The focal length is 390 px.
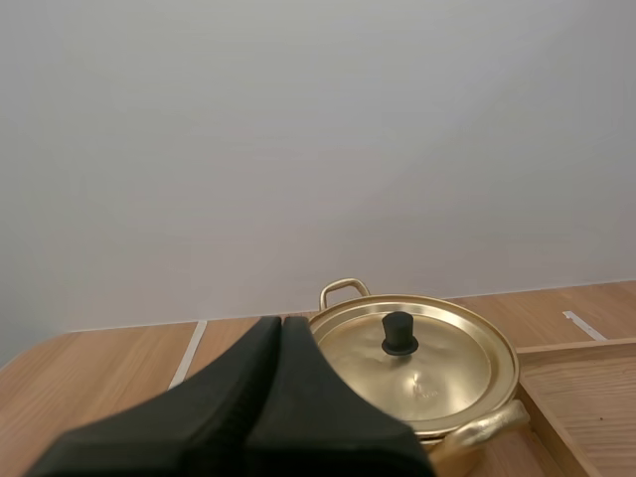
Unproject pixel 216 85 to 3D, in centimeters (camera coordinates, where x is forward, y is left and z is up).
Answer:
(41.4, 11.7, 16.2)

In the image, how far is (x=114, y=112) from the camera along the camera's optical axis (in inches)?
16.44

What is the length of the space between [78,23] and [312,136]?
263 millimetres

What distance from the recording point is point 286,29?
39.9 centimetres

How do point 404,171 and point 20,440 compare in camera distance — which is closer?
point 20,440

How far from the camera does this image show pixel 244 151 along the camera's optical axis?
439 millimetres

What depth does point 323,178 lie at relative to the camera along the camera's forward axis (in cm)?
45.3

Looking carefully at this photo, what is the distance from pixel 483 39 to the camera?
409 millimetres

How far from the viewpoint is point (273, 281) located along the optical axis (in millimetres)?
495

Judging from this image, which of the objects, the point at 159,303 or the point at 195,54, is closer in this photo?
the point at 195,54

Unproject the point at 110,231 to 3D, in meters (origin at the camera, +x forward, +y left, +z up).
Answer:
(0.463, 0.259, 0.006)

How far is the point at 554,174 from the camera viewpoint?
1.520 ft

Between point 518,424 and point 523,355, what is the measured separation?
0.576 ft

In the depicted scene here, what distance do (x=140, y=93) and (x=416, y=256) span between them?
14.64 inches

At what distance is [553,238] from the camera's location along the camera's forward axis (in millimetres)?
492

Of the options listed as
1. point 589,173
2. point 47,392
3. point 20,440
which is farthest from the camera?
point 589,173

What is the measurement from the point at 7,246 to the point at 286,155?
14.06 inches

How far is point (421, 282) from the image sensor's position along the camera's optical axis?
0.505 metres

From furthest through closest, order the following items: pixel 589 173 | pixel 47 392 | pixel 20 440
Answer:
pixel 589 173
pixel 47 392
pixel 20 440

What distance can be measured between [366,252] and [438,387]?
24.4cm

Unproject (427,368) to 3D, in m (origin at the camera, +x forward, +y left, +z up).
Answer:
(0.274, -0.073, -0.094)

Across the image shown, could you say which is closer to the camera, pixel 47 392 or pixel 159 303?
pixel 47 392

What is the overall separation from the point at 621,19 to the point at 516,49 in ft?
0.364
